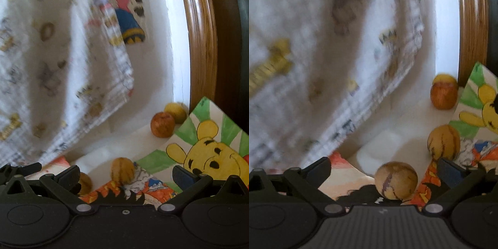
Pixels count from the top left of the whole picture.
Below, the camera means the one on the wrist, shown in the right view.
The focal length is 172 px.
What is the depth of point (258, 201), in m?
0.052
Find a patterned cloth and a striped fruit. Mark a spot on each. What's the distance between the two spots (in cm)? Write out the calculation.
Patterned cloth: pixel (290, 49), depth ≈ 11.5 cm
Striped fruit: pixel (396, 180), depth ≈ 17.7 cm
Gap across the image ≈ 15.2 cm
Depth gap = 17.7 - 11.5 = 6.2 cm
Straight-line distance = sqrt(gap across the image^2 + depth gap^2) = sqrt(15.2^2 + 6.2^2) = 16.4 cm
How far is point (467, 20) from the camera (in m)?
0.340
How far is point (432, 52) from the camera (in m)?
0.417
